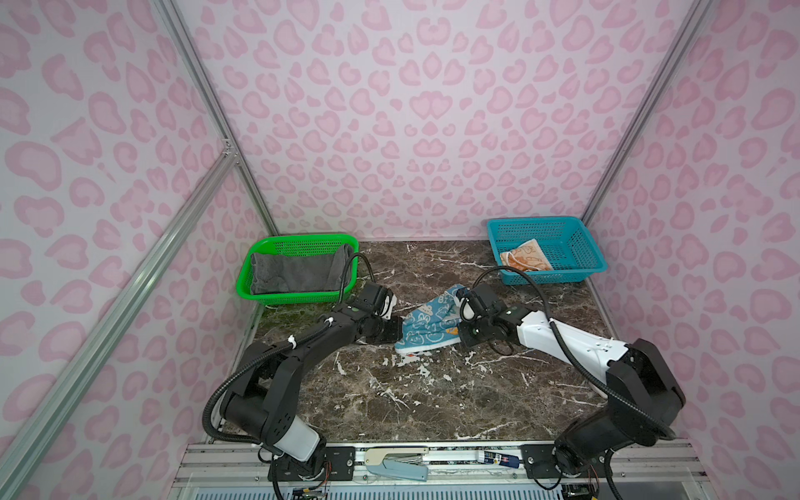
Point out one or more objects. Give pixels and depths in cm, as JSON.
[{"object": "aluminium front rail", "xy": [474, 461], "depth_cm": 75.9}, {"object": "small blue battery pack", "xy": [510, 461], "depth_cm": 73.3}, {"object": "grey stapler tool", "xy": [406, 461], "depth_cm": 73.1}]
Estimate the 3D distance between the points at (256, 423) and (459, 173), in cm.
89.8
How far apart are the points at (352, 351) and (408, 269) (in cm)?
35.8
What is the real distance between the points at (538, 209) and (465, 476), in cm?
89.9
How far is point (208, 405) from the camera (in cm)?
40.0
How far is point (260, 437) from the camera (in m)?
0.44
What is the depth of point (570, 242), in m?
1.17
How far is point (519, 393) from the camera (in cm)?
85.8
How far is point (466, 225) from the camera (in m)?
1.22
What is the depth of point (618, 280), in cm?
103.7
